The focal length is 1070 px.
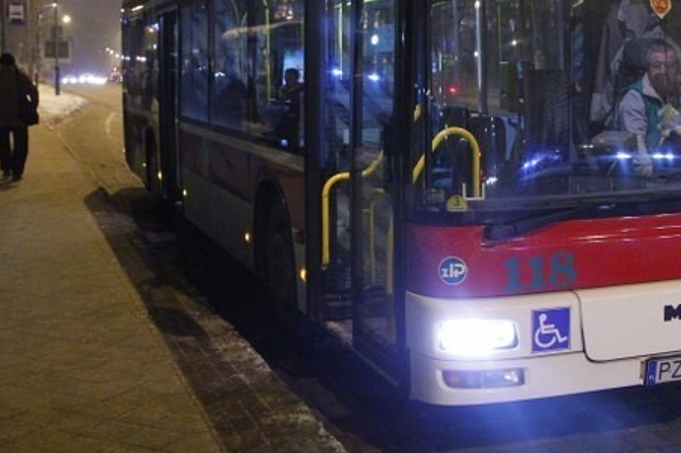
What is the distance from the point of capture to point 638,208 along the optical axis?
499cm

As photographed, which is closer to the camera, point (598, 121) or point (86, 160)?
point (598, 121)

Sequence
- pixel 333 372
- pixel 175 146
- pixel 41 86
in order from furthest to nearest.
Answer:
1. pixel 41 86
2. pixel 175 146
3. pixel 333 372

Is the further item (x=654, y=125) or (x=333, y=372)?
(x=333, y=372)

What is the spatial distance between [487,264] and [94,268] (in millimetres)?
5972

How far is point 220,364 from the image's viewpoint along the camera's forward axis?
7014 mm

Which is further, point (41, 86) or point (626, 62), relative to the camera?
point (41, 86)

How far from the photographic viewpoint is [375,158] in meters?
5.71

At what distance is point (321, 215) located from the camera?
6.59 metres

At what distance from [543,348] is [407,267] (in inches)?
28.7

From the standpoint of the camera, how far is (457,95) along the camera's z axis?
4833 mm

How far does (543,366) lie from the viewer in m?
4.86

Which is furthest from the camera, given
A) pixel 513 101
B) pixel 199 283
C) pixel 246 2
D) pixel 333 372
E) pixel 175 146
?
pixel 175 146

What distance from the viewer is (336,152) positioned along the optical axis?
21.1ft

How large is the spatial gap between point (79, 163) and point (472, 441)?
626 inches

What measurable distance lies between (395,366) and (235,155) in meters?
4.06

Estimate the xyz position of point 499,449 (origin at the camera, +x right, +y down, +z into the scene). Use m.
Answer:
(0.83, 1.16, 5.55)

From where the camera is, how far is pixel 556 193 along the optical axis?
16.0 ft

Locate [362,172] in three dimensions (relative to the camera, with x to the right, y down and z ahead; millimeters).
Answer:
(123, -304, 5983)

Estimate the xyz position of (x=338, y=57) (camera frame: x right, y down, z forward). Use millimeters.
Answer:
(-13, -1011, 6390)

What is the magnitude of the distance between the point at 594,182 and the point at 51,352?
3975 mm

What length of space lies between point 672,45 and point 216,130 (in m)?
5.53

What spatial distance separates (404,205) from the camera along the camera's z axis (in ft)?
16.4
